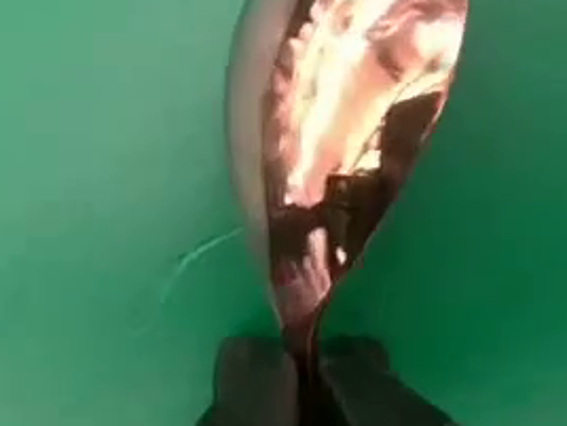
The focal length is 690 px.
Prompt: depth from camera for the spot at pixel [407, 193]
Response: About 93 mm

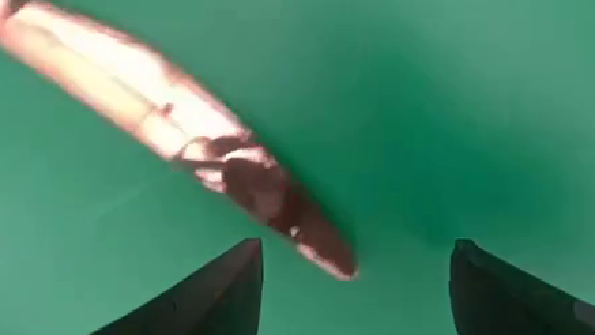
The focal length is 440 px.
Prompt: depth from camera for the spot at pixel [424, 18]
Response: About 103 mm

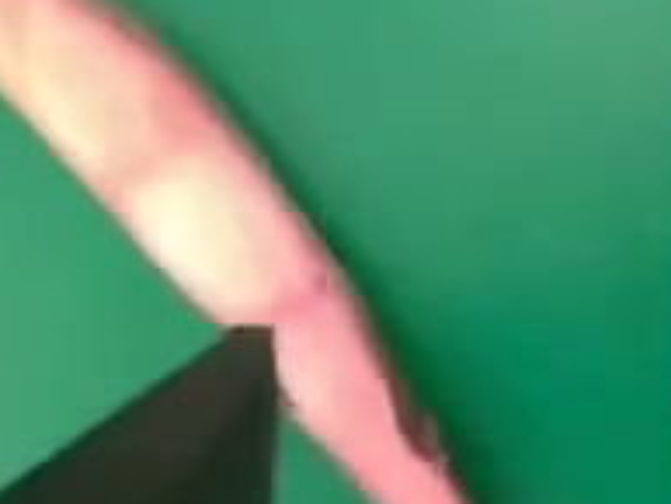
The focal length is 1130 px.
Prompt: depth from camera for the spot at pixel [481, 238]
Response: About 137 mm

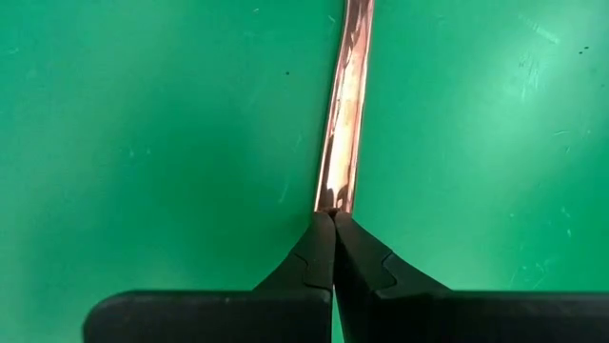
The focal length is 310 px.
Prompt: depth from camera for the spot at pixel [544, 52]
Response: About 113 mm

